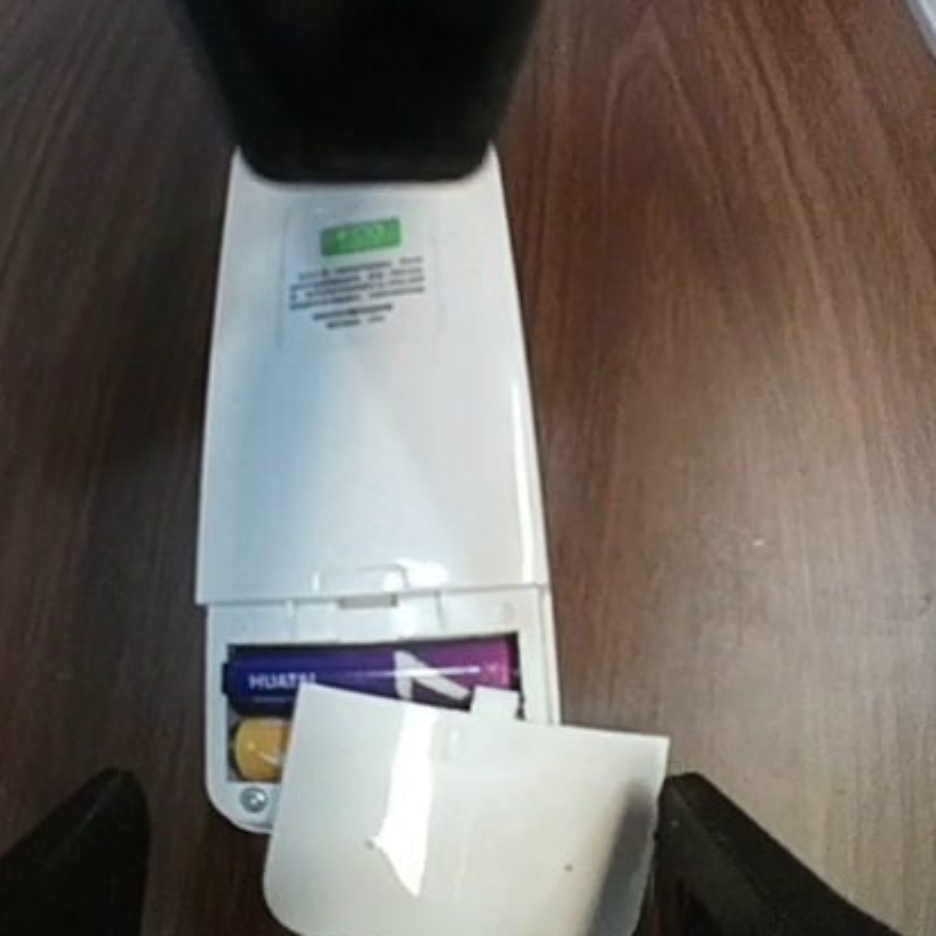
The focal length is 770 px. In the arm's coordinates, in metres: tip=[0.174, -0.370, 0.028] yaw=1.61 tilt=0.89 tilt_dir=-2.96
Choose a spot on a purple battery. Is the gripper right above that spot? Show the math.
Purple battery: pixel (441, 673)
Spot straight below the gripper: (400, 818)
Offset right in the picture ~ 0.005 m
Offset up in the picture ~ 0.021 m
Picture right, in the arm's axes = (cos(yaw), sin(yaw)) = (cos(1.61), sin(1.61)) = (-0.039, 0.999)
Picture up, in the arm's axes = (-sin(yaw), cos(yaw)) = (-0.999, -0.039)
Move = offset right * picture right + offset up * picture up = 0.005 * (-0.039, 0.999) + 0.021 * (-0.999, -0.039) = (-0.021, 0.004) m
Goal = tip + move = (0.174, -0.370) + (-0.021, 0.004) = (0.153, -0.366) m
Distance to move = sqrt((-0.021)**2 + 0.004**2) = 0.021 m
Lined up (within 0.02 m)? 0.021 >= 0.02, so no
